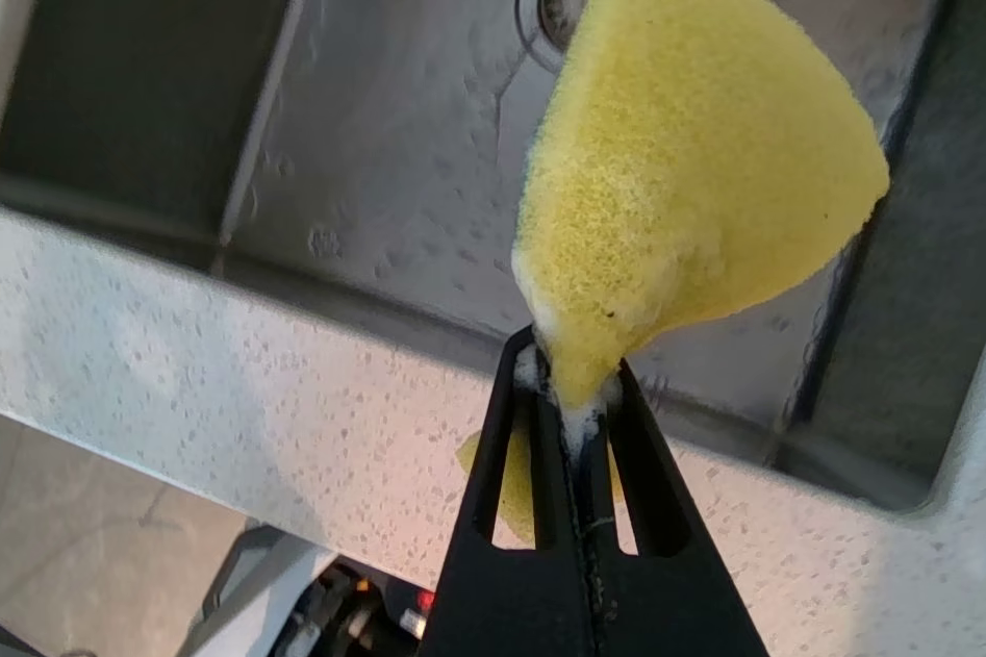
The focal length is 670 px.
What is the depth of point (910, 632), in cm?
27.6
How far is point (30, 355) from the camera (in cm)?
34.6
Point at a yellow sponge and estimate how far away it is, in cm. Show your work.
Position in the image: (709, 168)
Opposite edges: (517, 242), (830, 64)
Span in the image = √((830 - 517)² + (242 - 64)²) = 360 px
Real span ≈ 5.4 cm
Depth = focal length · real span / span in the image = 670 · 5.4 / 360 = 10.1 cm
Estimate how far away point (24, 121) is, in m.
0.383
